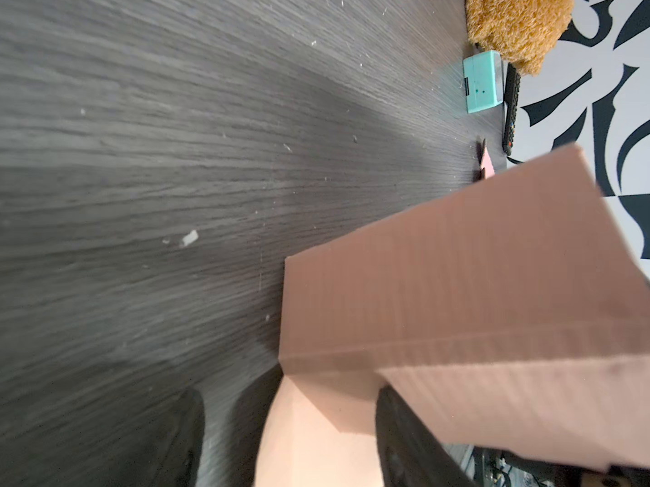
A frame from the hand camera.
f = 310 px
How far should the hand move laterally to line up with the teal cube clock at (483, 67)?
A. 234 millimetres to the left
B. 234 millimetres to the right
B

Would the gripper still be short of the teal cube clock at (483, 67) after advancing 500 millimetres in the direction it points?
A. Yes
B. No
B

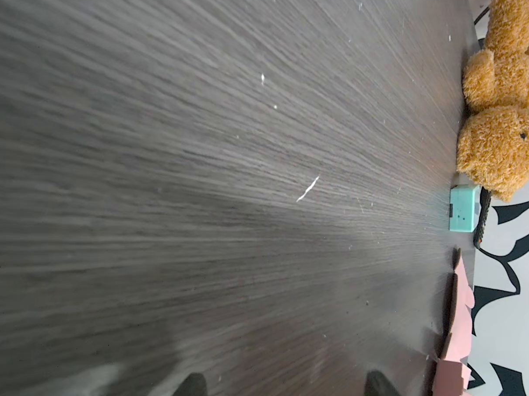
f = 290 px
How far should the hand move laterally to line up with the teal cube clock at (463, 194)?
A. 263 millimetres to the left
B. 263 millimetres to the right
B

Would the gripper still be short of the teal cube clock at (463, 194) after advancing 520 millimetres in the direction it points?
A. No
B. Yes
A

